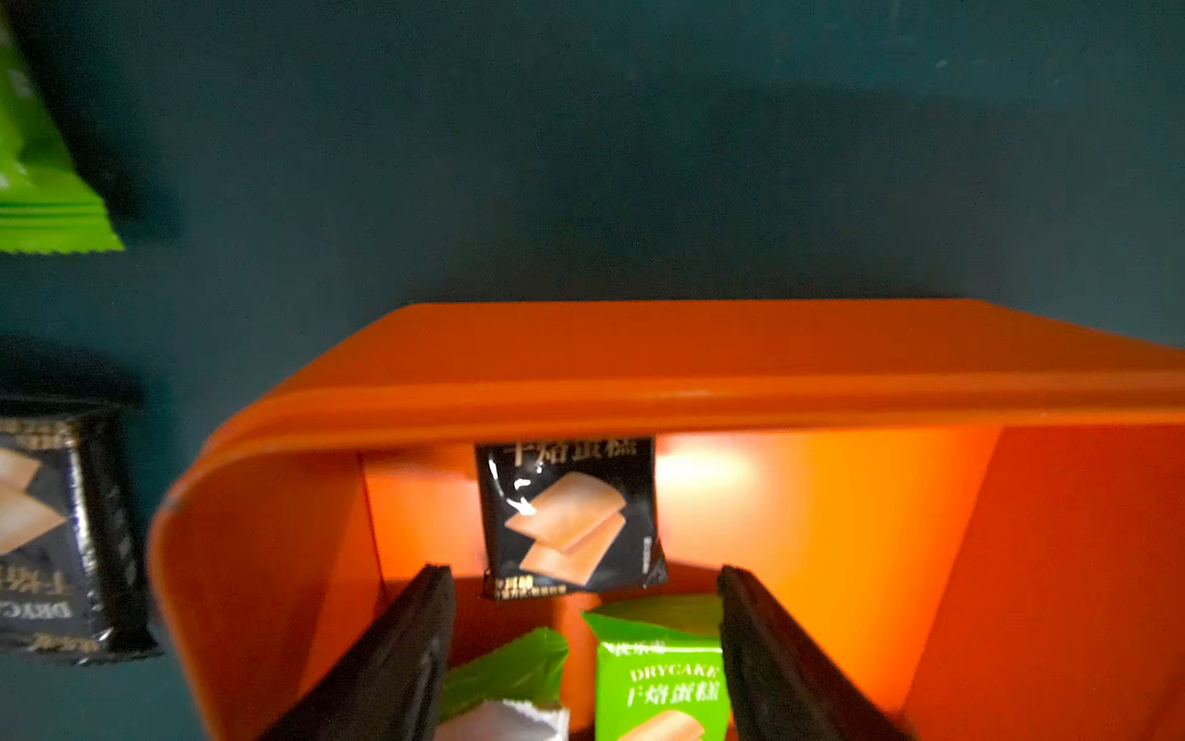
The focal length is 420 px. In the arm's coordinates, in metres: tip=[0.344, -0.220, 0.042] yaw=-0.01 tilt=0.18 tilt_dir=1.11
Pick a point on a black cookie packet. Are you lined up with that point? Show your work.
Black cookie packet: pixel (571, 519)
Spot straight below the gripper: (586, 570)
Offset right in the picture ≈ -0.004 m
Offset up in the picture ≈ 0.014 m
Picture right, in the arm's axes = (cos(yaw), sin(yaw)) = (cos(-0.01), sin(-0.01)) = (1.000, -0.010)
Picture up, in the arm's axes = (-sin(yaw), cos(yaw)) = (0.010, 1.000)
Move = offset right × picture right + offset up × picture up = -0.004 × (1.000, -0.010) + 0.014 × (0.010, 1.000) = (-0.004, 0.014) m
New position = tip + move = (0.344, -0.220) + (-0.004, 0.014) = (0.340, -0.206) m
Distance to move = √((-0.004)² + 0.014²) = 0.015 m
Lined up (within 0.02 m)? 0.015 < 0.02, so yes
